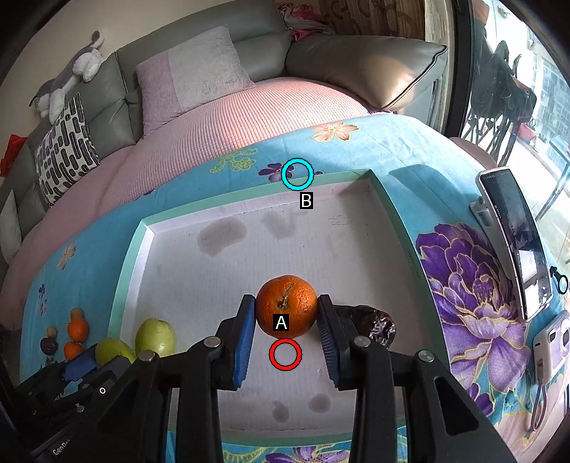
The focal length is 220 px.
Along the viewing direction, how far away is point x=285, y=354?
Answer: 15.6 centimetres
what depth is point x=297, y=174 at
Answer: 27.5 centimetres
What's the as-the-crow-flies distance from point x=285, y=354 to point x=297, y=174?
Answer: 21.4 centimetres
